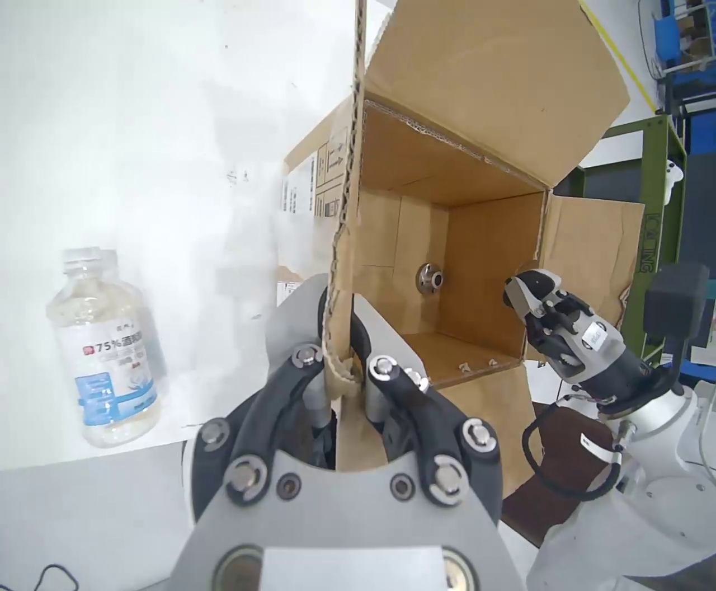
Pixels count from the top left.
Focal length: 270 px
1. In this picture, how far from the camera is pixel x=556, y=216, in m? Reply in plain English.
The camera is separated from pixel x=556, y=216 by 0.316 m.
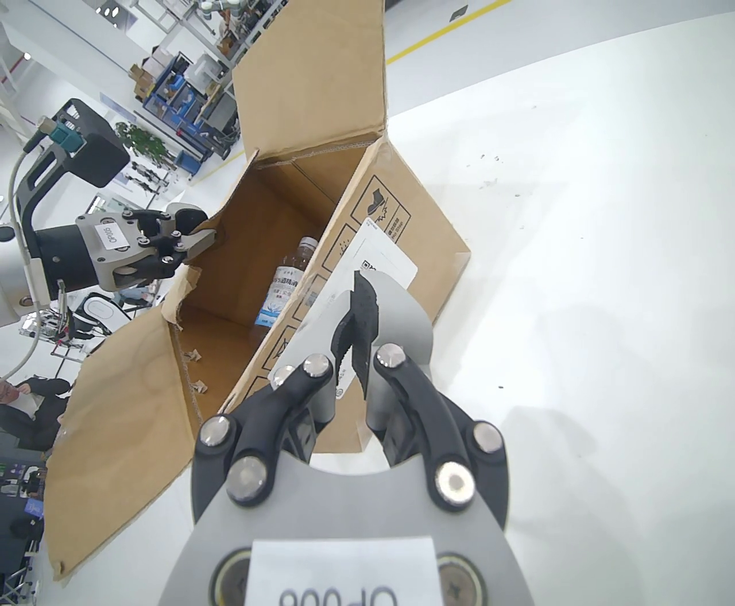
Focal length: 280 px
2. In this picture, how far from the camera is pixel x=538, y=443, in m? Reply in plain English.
The camera is separated from pixel x=538, y=443 by 0.184 m.
